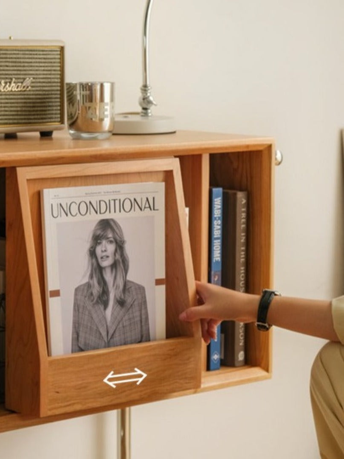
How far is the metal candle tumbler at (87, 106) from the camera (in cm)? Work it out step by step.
Endpoints: (90, 81), (90, 138)
Actual size: about 8.3 cm
Size in pixels = 138 - 81 = 57 px
Focal length: about 1380 px
Depth = focal length * actual size / size in pixels = 1380 * 8.3 / 57 = 200.9 cm
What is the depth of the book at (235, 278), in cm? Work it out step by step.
Endpoints: (235, 190), (233, 366)
Actual size: about 27.6 cm
Size in pixels = sqrt((235 - 233)^2 + (366 - 190)^2) = 176 px
Depth = focal length * actual size / size in pixels = 1380 * 27.6 / 176 = 216.4 cm
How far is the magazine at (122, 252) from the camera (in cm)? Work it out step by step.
Endpoints: (101, 185), (101, 349)
Actual size: about 23.2 cm
Size in pixels = 349 - 185 = 164 px
Depth = focal length * actual size / size in pixels = 1380 * 23.2 / 164 = 195.2 cm
